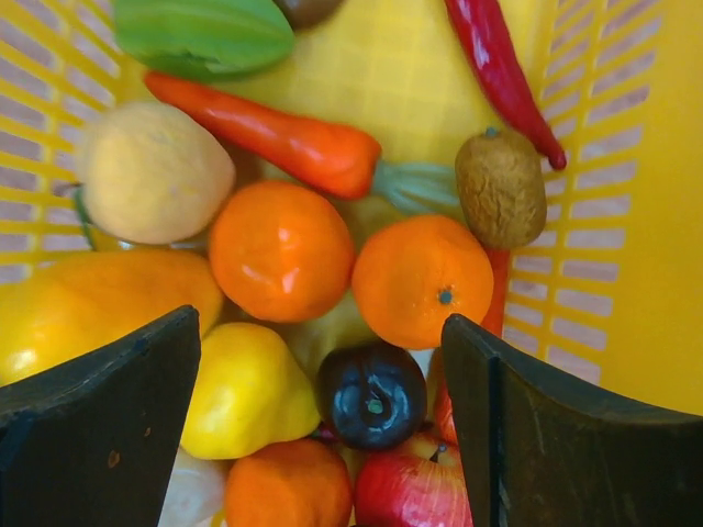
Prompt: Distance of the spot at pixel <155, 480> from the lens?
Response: 11.3 cm

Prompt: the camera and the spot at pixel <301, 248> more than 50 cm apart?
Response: no

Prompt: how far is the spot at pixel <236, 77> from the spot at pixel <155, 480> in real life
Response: 22.3 cm

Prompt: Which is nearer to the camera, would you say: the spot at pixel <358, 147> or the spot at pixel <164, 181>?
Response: the spot at pixel <164, 181>

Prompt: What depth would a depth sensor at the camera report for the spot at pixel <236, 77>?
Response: 26.7 cm

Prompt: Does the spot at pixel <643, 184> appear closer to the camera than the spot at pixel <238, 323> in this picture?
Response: yes

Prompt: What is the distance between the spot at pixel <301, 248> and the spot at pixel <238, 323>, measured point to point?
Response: 5.9 cm

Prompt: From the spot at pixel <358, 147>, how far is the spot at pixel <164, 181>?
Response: 10.3 cm

